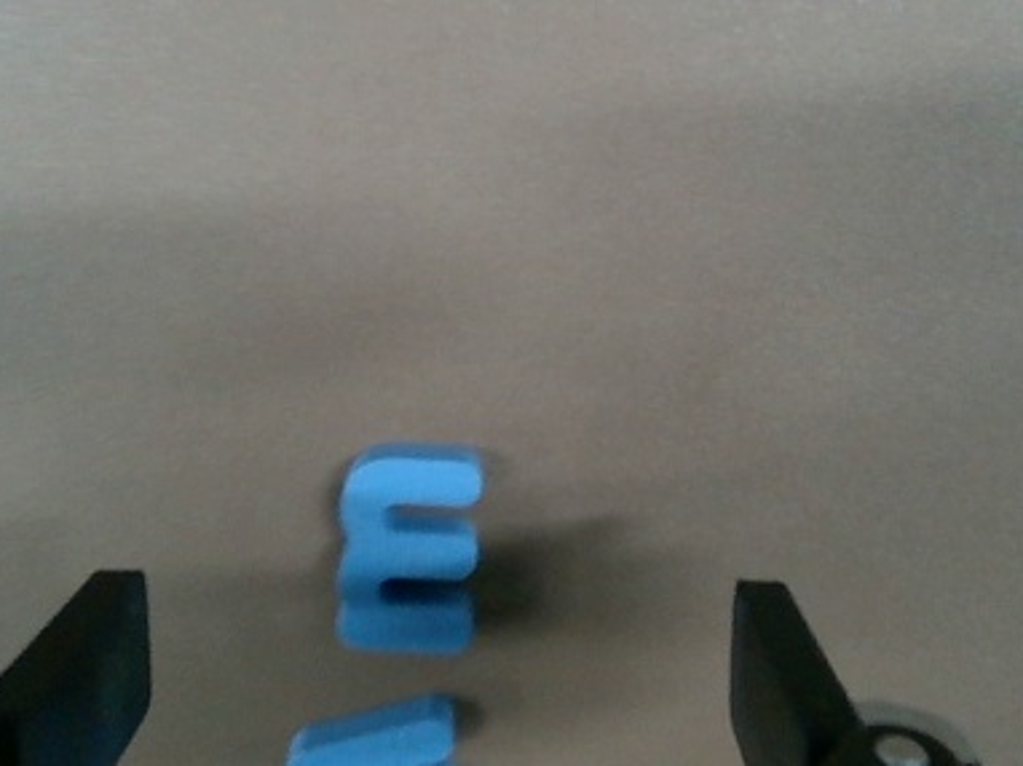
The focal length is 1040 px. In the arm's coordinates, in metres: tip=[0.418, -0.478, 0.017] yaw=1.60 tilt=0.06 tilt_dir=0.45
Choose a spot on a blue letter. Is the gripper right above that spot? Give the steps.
Blue letter: pixel (405, 566)
Spot straight below the gripper: (445, 582)
Offset right in the image ~ -0.007 m
Offset up in the image ~ 0.003 m
Image right, in the arm's axes = (cos(yaw), sin(yaw)) = (cos(1.60), sin(1.60)) = (-0.029, 1.000)
Image up, in the arm's axes = (-sin(yaw), cos(yaw)) = (-1.000, -0.029)
Move = offset right * image right + offset up * image up = -0.007 * (-0.029, 1.000) + 0.003 * (-1.000, -0.029) = (-0.003, -0.007) m
Goal = tip + move = (0.418, -0.478) + (-0.003, -0.007) = (0.415, -0.485) m
Length of the move = sqrt((-0.003)**2 + (-0.007)**2) = 0.008 m
Lined up (within 0.02 m)? 0.008 < 0.02, so yes
